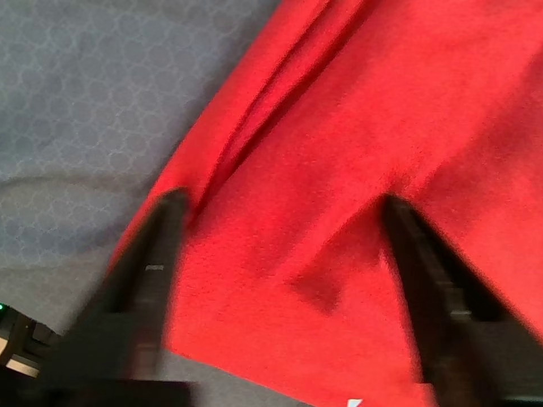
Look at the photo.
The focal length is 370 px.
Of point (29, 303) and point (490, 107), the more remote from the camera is point (29, 303).
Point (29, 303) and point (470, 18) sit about 182 mm from each other.
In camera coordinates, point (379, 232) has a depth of 119 mm.
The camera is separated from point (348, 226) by 118 mm.
